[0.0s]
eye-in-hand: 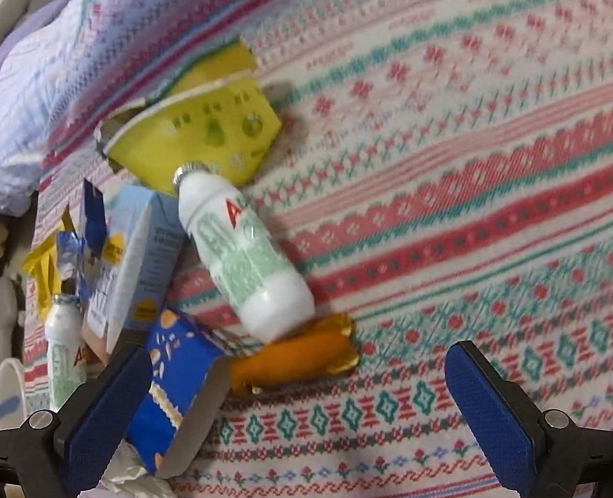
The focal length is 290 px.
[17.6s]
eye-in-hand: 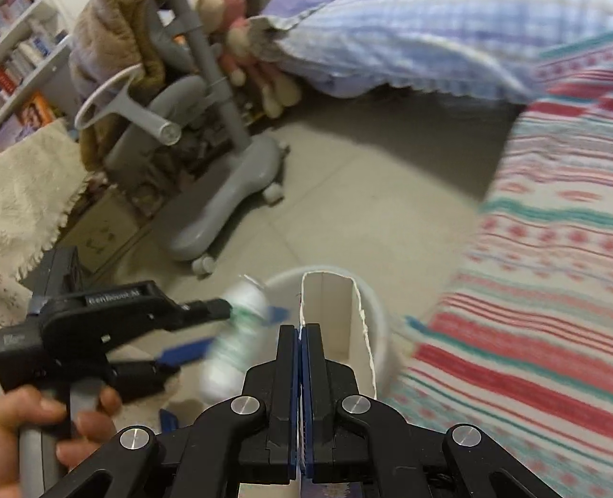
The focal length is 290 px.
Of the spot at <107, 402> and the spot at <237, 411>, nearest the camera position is the spot at <237, 411>.
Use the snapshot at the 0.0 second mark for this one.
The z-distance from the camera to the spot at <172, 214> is 0.228 meters.
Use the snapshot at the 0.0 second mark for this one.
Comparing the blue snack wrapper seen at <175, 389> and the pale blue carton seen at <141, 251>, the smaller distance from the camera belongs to the blue snack wrapper.
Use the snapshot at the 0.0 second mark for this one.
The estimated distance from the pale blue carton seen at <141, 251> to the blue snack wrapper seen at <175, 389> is 0.099 meters.
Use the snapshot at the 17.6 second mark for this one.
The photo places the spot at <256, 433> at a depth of 0.072 meters.
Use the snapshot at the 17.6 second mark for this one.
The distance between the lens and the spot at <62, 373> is 0.149 meters.
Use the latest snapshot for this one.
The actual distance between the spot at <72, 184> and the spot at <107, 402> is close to 0.958 meters.
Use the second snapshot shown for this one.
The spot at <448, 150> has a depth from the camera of 0.916 meters.
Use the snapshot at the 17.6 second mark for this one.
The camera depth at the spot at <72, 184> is 0.825 meters.
